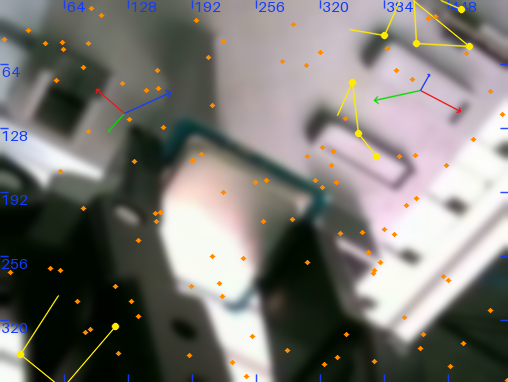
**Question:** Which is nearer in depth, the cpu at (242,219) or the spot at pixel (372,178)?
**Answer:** cpu at (242,219)

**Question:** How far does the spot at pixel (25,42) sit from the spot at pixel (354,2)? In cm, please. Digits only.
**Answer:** 16.2

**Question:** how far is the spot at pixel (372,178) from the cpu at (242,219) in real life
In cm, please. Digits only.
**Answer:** 23.1

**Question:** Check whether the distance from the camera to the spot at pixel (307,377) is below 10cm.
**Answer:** No.

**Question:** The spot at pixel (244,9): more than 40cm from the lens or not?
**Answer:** No.

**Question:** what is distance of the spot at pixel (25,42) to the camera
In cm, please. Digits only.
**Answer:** 34.7

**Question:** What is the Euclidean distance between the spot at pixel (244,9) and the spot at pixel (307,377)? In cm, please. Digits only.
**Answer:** 24.1

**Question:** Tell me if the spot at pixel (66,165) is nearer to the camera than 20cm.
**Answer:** No.

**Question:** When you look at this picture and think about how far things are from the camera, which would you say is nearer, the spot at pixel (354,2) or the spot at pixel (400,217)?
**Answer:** spot at pixel (354,2)

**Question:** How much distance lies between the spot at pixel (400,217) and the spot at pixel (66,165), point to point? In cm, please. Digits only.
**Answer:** 19.0

